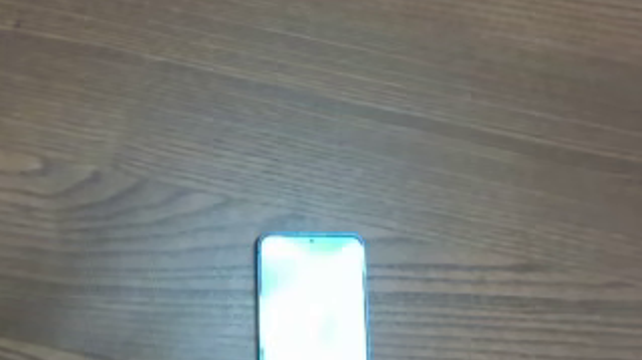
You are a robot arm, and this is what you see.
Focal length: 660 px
I'd like the distance from the camera to the surface at 600,73. (in inches) Number only.
22.5
Is it more than 10 in from the camera to the surface at 588,137? Reply YES or NO.
YES
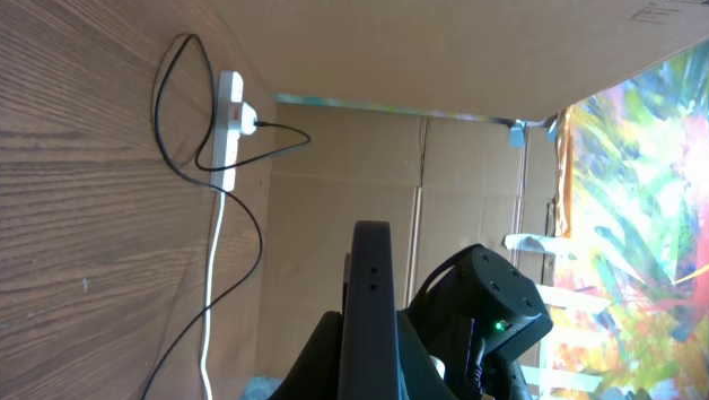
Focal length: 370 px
I'd like the distance from the camera to the surface at 376,20. (in inches) Number only.
23.2
Is it more than 7 in from the camera to the surface at 28,78? Reply YES or NO.
YES
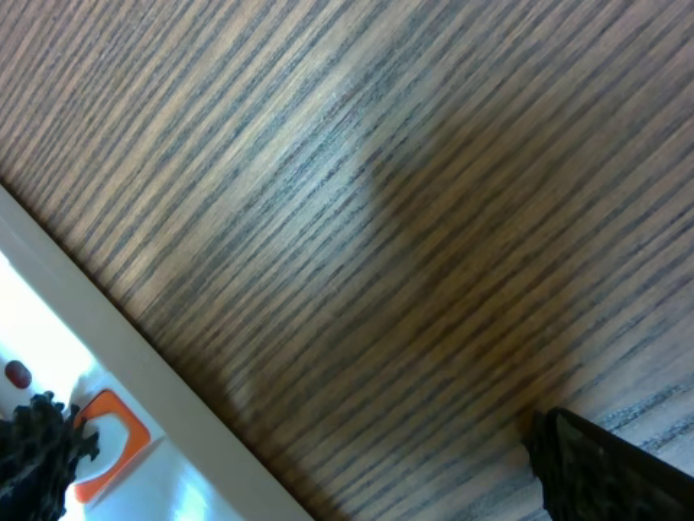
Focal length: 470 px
I'd like the distance from the camera to the surface at 386,275. (in inches) Number only.
4.1
Is it more than 2 in from the camera to the surface at 486,222? Reply YES or NO.
YES
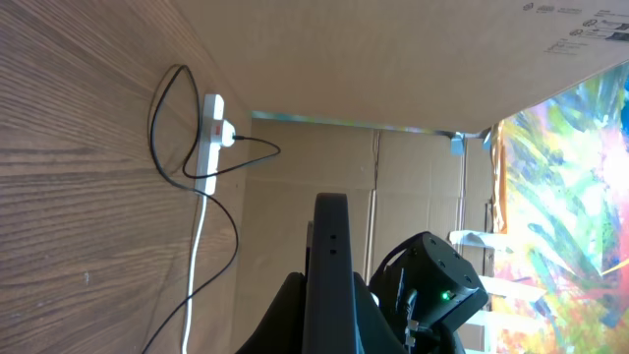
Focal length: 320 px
I'd like the distance from the camera to the surface at 254,196. (in inches) Number only.
43.4
Is it more than 20 in from the camera to the surface at 574,275? Reply YES or NO.
YES
